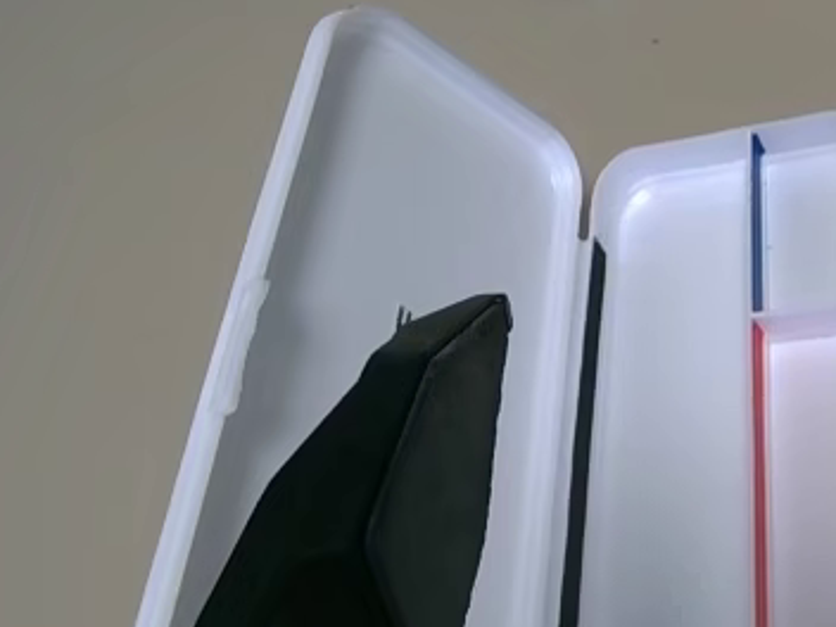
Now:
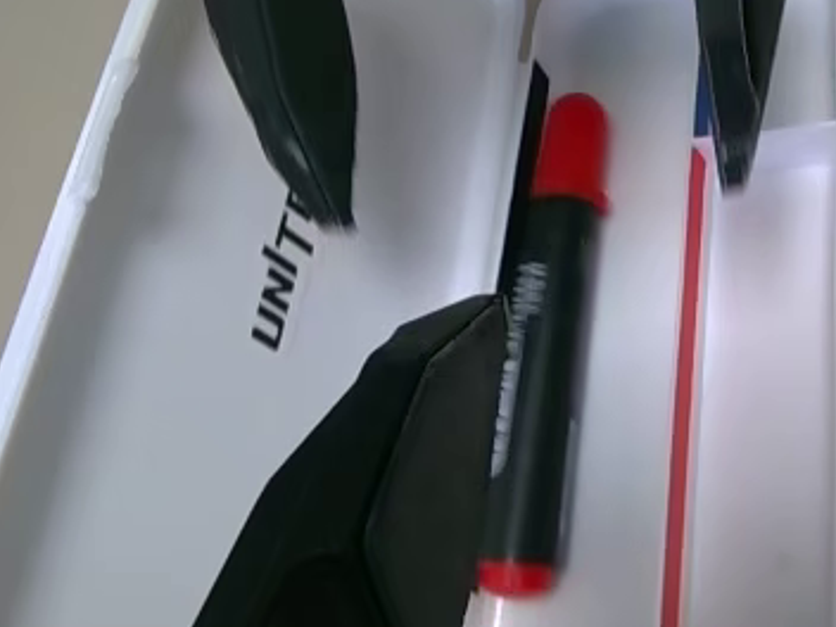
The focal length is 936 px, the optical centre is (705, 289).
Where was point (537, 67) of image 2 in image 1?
[597, 244]
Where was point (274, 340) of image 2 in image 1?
hidden
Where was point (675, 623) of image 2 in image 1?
out of view
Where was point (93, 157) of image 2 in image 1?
[226, 373]
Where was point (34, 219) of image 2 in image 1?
[97, 396]
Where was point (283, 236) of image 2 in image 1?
hidden
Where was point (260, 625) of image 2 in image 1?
on the gripper
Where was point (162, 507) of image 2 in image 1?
out of view
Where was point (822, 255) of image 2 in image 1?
out of view
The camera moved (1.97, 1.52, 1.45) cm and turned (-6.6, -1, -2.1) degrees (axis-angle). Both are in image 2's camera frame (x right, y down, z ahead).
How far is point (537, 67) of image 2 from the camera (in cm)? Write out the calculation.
Match in image 1: (597, 244)
Lens distortion: small
Without the rotation = (597, 244) rotated by (6.6, 1, 2.1) degrees = (616, 131)
Parallax in x = 616 - 537 = 79 px
Pixels from centre = 616 - 705 = -89 px
Depth = (focal length · move right - pixels from centre · move ahead) / parallax = (936 · 1.97 - (-89) · 1.45) / 79 = (1843.92 - (-129.05)) / 79 = 1972.97 / 79 = 25.0 cm
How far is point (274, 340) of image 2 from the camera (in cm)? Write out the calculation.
Match in image 1: hidden, so can't triangulate
Estimated depth ≈ 18.3 cm
